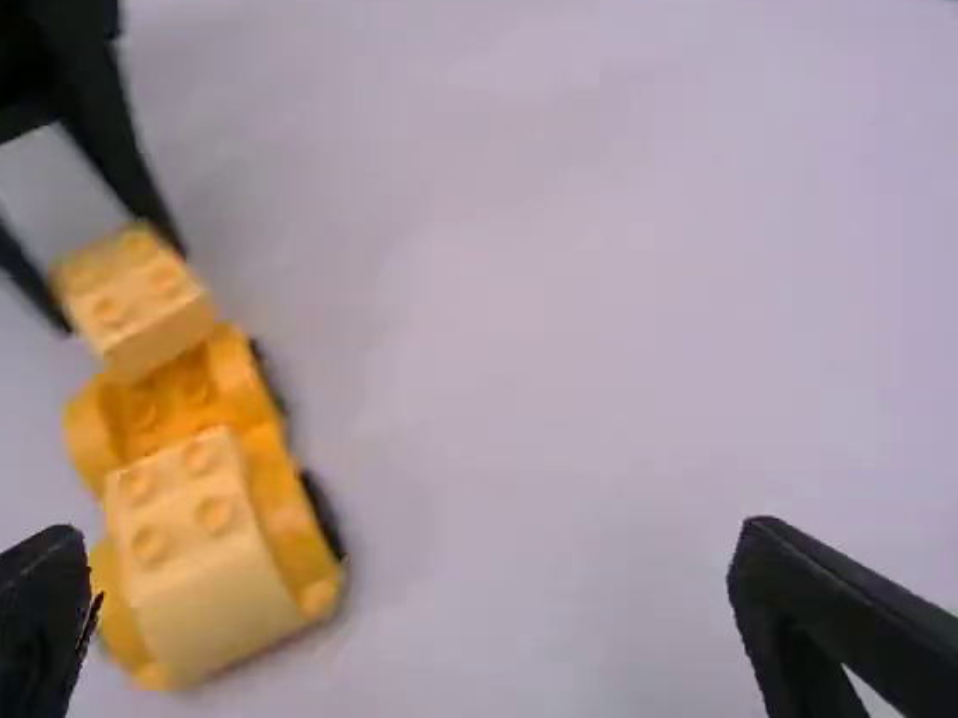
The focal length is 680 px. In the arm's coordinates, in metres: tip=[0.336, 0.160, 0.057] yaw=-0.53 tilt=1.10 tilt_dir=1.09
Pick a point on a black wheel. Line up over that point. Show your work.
Black wheel: at (324, 512)
Spot straight below the gripper: (449, 674)
Offset right in the picture: about -0.032 m
Offset up in the picture: about 0.038 m
Picture right, in the arm's axes = (cos(yaw), sin(yaw)) = (cos(-0.53), sin(-0.53)) = (0.863, -0.506)
Picture up, in the arm's axes = (-sin(yaw), cos(yaw)) = (0.506, 0.863)
Move = offset right * picture right + offset up * picture up = -0.032 * (0.863, -0.506) + 0.038 * (0.506, 0.863) = (-0.008, 0.049) m
New position = tip + move = (0.336, 0.160) + (-0.008, 0.049) = (0.328, 0.209) m
Length of the move = sqrt((-0.008)^2 + 0.049^2) = 0.050 m
Lined up to begin with (within 0.02 m)? 0.050 >= 0.02, so no
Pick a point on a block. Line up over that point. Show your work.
Block: at (133, 297)
Spot straight below the gripper: (449, 674)
Offset right in the picture: about -0.079 m
Offset up in the picture: about 0.083 m
Picture right, in the arm's axes = (cos(yaw), sin(yaw)) = (cos(-0.53), sin(-0.53)) = (0.863, -0.506)
Picture up, in the arm's axes = (-sin(yaw), cos(yaw)) = (0.506, 0.863)
Move = offset right * picture right + offset up * picture up = -0.079 * (0.863, -0.506) + 0.083 * (0.506, 0.863) = (-0.026, 0.112) m
New position = tip + move = (0.336, 0.160) + (-0.026, 0.112) = (0.310, 0.272) m
Length of the move = sqrt((-0.026)^2 + 0.112^2) = 0.115 m
Lined up to begin with (within 0.02 m)? 0.115 >= 0.02, so no
